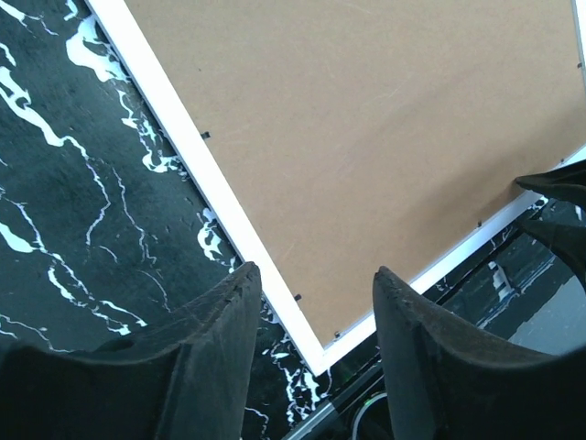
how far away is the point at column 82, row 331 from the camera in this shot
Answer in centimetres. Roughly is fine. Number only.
29
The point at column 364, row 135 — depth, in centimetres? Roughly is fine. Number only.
33
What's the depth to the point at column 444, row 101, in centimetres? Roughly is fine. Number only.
35
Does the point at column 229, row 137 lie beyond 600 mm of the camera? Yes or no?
no
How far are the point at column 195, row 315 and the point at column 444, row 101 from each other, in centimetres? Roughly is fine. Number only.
33
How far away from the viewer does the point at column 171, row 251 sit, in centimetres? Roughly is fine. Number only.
31
